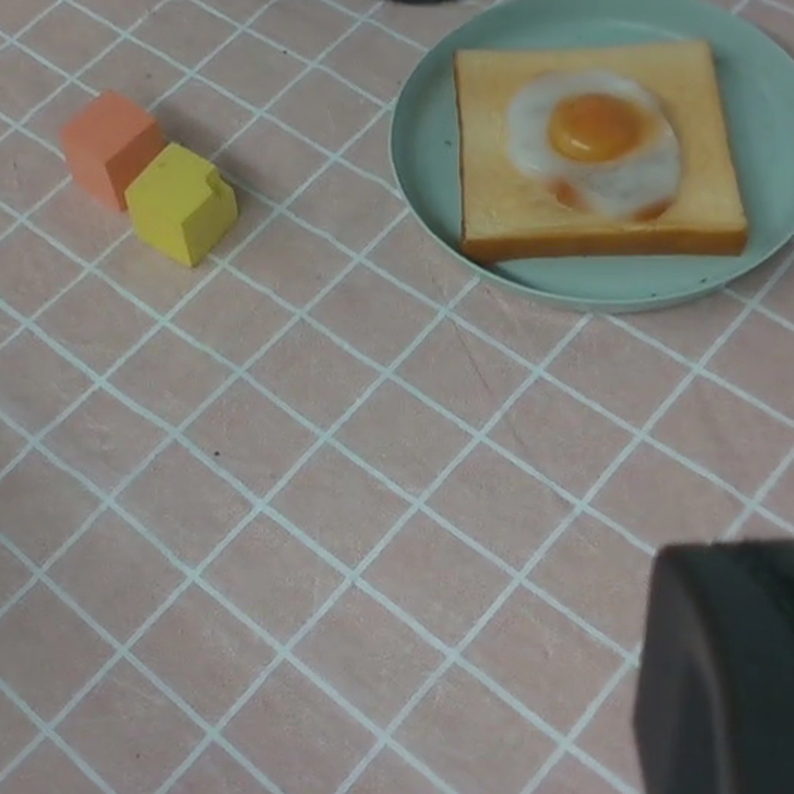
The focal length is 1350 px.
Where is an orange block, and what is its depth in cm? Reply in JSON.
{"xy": [108, 139], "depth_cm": 61.3}
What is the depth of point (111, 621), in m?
0.530
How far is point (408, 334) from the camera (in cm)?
58.5
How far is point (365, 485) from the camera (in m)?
0.548
